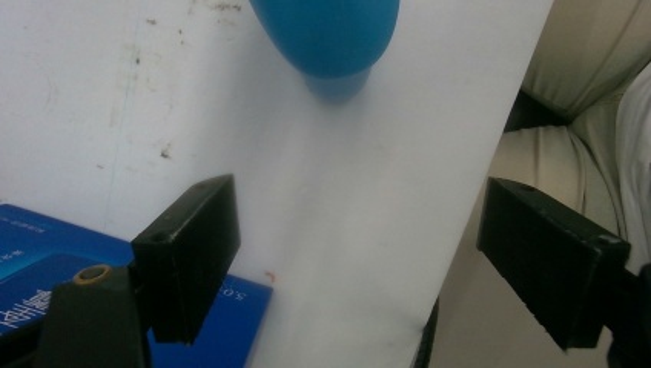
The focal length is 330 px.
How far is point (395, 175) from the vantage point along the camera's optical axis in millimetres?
271

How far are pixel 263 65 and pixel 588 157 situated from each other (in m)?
0.40

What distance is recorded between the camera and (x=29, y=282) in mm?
205

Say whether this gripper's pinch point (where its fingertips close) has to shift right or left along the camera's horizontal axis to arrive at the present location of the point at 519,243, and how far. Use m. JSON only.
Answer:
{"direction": "right", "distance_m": 0.043}

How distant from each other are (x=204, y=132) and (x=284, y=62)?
0.09 meters

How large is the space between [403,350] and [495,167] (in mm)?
229

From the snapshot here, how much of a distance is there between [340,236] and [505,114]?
6.49 inches

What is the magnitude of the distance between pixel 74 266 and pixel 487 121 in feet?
1.07

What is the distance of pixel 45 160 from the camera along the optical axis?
0.914ft

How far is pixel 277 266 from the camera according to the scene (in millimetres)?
288

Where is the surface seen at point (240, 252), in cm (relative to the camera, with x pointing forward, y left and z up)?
(28.7, 7.4, -5.9)

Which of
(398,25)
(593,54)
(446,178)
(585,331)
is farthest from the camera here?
(593,54)

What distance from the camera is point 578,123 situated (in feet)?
1.40

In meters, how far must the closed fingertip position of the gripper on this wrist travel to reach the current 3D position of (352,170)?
0.16

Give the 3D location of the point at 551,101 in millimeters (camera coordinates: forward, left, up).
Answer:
(435, -297, 109)

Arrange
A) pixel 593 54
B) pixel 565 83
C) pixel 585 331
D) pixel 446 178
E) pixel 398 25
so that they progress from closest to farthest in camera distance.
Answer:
pixel 585 331
pixel 398 25
pixel 446 178
pixel 593 54
pixel 565 83

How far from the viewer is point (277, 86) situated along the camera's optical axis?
0.857 ft

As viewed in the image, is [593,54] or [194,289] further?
[593,54]

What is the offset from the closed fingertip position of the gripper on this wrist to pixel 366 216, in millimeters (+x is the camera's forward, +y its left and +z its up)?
(165, -24, -20)

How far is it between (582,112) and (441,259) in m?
0.32

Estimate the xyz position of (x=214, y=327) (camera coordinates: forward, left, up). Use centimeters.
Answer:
(22.6, 7.6, -9.7)

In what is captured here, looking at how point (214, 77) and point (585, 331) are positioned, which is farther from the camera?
point (214, 77)

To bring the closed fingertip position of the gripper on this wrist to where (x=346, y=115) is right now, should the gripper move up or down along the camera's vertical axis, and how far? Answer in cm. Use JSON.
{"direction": "up", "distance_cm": 6.2}

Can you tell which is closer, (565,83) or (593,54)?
(593,54)

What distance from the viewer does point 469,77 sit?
256 mm

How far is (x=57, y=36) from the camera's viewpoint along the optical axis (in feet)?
0.85

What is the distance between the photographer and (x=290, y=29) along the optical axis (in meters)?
0.10
